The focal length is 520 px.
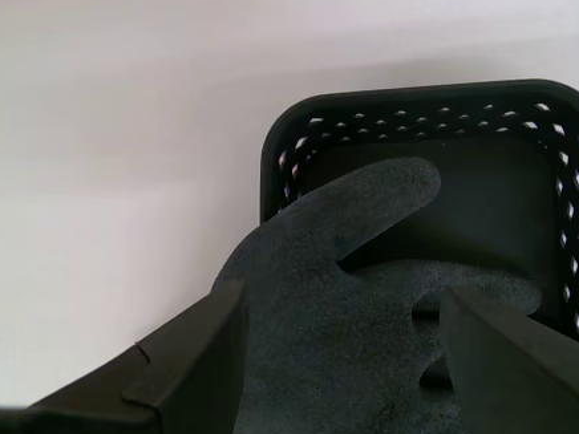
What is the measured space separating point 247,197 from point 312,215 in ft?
0.301

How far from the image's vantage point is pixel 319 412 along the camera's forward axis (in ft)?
0.601

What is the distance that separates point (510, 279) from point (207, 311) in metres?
0.173

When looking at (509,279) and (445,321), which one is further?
(509,279)

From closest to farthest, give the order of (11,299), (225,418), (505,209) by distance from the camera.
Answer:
(225,418) < (505,209) < (11,299)

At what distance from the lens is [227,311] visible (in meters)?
0.088

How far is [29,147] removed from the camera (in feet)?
1.025

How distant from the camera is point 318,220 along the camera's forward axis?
19.0 cm

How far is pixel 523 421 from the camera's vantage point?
7.2 cm

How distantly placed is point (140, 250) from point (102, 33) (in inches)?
5.25

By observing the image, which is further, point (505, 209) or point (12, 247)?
point (12, 247)

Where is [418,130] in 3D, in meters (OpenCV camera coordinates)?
(0.060, -0.040, 0.237)

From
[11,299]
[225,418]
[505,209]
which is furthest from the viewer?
[11,299]

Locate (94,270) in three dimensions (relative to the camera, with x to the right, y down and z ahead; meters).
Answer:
(-0.111, 0.030, 0.295)

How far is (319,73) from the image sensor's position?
0.899 feet

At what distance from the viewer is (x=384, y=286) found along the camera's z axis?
0.621 ft

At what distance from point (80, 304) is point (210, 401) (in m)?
0.245

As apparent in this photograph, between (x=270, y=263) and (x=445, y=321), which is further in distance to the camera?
(x=270, y=263)

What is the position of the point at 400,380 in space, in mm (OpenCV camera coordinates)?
(40, 59, 184)

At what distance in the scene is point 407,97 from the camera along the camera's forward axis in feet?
0.675

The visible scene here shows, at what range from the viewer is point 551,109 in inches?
7.82

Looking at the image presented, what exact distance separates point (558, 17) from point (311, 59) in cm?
12.5

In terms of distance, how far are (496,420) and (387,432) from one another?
11.0 centimetres
